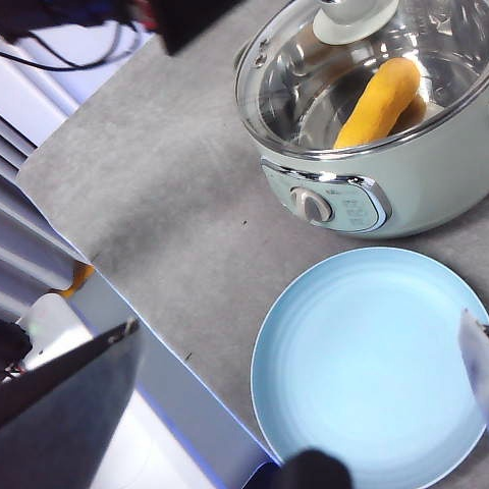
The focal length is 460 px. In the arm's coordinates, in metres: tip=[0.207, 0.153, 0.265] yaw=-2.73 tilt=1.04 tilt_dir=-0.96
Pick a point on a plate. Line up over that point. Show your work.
Plate: at (369, 367)
Where the gripper would land: (415, 479)
Gap right in the image ≈ -0.025 m
Gap up in the image ≈ 0.084 m
Image right, in the arm's axes = (cos(yaw), sin(yaw)) = (cos(-2.73), sin(-2.73)) = (-0.916, -0.400)
Image up, in the arm's axes = (-sin(yaw), cos(yaw)) = (0.400, -0.916)
Move = gap right × image right + gap up × image up = -0.025 × (-0.916, -0.400) + 0.084 × (0.400, -0.916) = (0.057, -0.067) m
Goal = tip + move = (0.207, 0.153) + (0.057, -0.067) = (0.264, 0.086) m
Length of the move = √(0.057² + (-0.067)²) = 0.088 m
Lined up before the move (within 0.02 m)? 0.088 ≥ 0.02, so no
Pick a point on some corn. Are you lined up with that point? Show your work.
Corn: at (379, 102)
Where the gripper would land: (415, 479)
Gap right in the image ≈ 0.020 m (measured in the arm's xy plane; from this camera angle, the point appears left of the landing spot)
Gap up in the image ≈ 0.298 m
Image right, in the arm's axes = (cos(yaw), sin(yaw)) = (cos(-2.73), sin(-2.73)) = (-0.916, -0.400)
Image up, in the arm's axes = (-sin(yaw), cos(yaw)) = (0.400, -0.916)
Move = gap right × image right + gap up × image up = 0.020 × (-0.916, -0.400) + 0.298 × (0.400, -0.916) = (0.101, -0.281) m
Goal = tip + move = (0.207, 0.153) + (0.101, -0.281) = (0.308, -0.128) m
Length of the move = √(0.101² + (-0.281)²) = 0.299 m
Lined up (within 0.02 m)? 0.299 ≥ 0.02, so no
